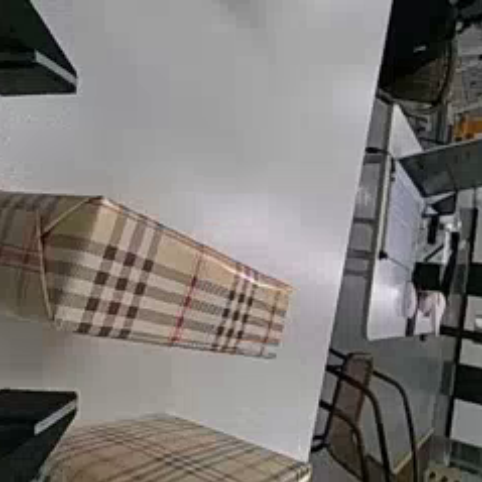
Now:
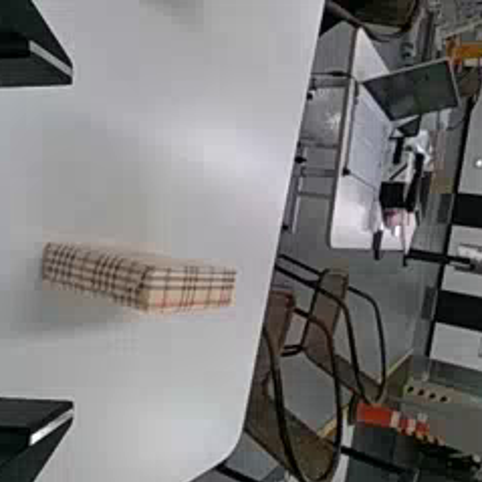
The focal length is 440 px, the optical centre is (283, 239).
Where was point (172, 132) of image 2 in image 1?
[213, 239]
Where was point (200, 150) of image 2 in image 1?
[246, 258]
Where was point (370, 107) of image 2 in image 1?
[405, 185]
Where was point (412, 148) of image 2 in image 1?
[445, 226]
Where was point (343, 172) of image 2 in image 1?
[380, 255]
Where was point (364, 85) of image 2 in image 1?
[400, 162]
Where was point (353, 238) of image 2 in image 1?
[389, 327]
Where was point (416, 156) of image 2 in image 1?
[452, 235]
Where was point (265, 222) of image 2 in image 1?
[314, 337]
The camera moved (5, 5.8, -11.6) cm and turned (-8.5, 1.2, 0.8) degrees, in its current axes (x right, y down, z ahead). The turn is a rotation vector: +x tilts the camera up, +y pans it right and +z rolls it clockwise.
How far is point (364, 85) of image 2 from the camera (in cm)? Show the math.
Match in image 1: (400, 162)
Lens distortion: small
Corrected for the turn = (400, 162) rotated by (8.5, -1.2, -0.8) degrees = (393, 91)
Disparity in x = 393 - 364 = 29 px
Pixels from centre = 393 - 283 = 110 px
Depth = (focal length * move right - pixels from centre * move ahead) / disparity = (440 * 5 - 110 * (-11.6)) / 29 = (2200 - (-1276)) / 29 = 3476 / 29 = 119.9 cm
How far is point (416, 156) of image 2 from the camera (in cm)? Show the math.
Match in image 1: (452, 235)
Lens distortion: small
Corrected for the turn = (452, 235) rotated by (8.5, -1.2, -0.8) degrees = (443, 167)
Disparity in x = 443 - 416 = 27 px
Pixels from centre = 443 - 283 = 160 px
Depth = (focal length * move right - pixels from centre * move ahead) / disparity = (440 * 5 - 160 * (-11.6)) / 27 = (2200 - (-1856)) / 27 = 4056 / 27 = 150.2 cm
